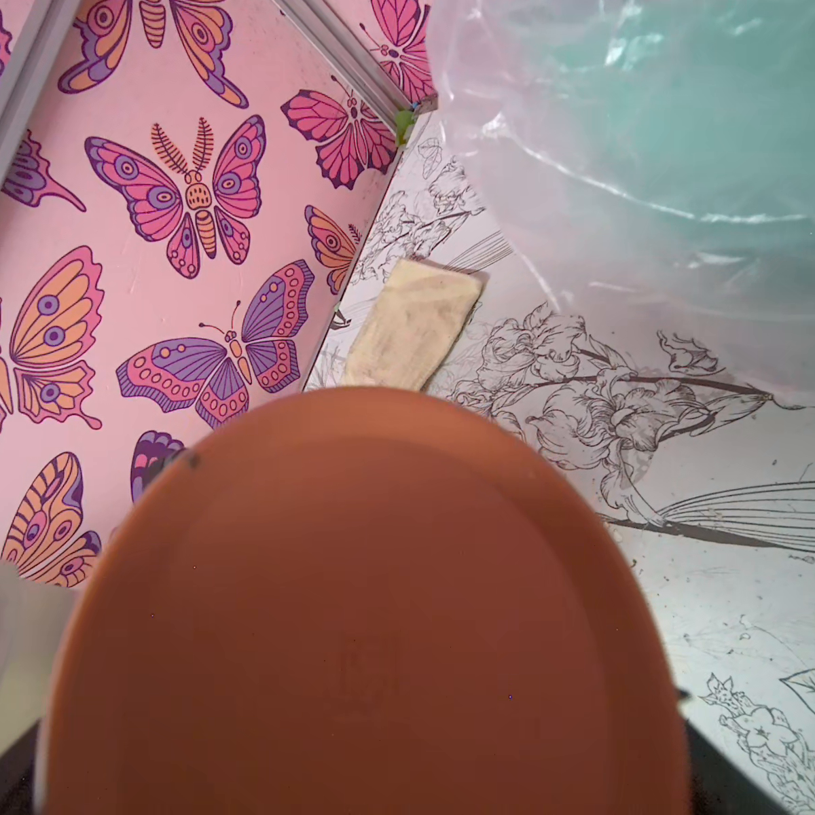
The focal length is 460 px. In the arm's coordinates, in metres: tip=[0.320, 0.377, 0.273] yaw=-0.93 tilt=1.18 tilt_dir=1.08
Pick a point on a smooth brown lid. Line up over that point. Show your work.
Smooth brown lid: at (360, 629)
Going straight down, the gripper lands at: (699, 683)
Gap right in the picture ≈ 0.027 m (measured parallel to the ground, though from here the point appears left of the landing spot)
Gap up in the picture ≈ 0.002 m
Picture right, in the arm's axes = (cos(yaw), sin(yaw)) = (cos(-0.93), sin(-0.93)) = (0.598, -0.802)
Picture up, in the arm's axes = (-sin(yaw), cos(yaw)) = (0.802, 0.598)
Move = gap right * picture right + gap up * picture up = 0.027 * (0.598, -0.802) + 0.002 * (0.802, 0.598) = (0.018, -0.020) m
Goal = tip + move = (0.320, 0.377) + (0.018, -0.020) = (0.338, 0.357) m
Distance to move = sqrt(0.018^2 + (-0.020)^2) = 0.027 m
Already lined up (within 0.02 m)? 0.027 >= 0.02, so no
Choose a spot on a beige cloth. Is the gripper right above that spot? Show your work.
Beige cloth: at (428, 298)
Going straight down, the gripper lands at: (699, 683)
Gap right in the picture ≈ -0.138 m
Gap up in the picture ≈ 0.331 m
Picture right, in the arm's axes = (cos(yaw), sin(yaw)) = (cos(-0.93), sin(-0.93)) = (0.598, -0.802)
Picture up, in the arm's axes = (-sin(yaw), cos(yaw)) = (0.802, 0.598)
Move = gap right * picture right + gap up * picture up = -0.138 * (0.598, -0.802) + 0.331 * (0.802, 0.598) = (0.183, 0.309) m
Goal = tip + move = (0.320, 0.377) + (0.183, 0.309) = (0.503, 0.686) m
Distance to move = sqrt(0.183^2 + 0.309^2) = 0.359 m
Lined up (within 0.02 m)? 0.359 >= 0.02, so no
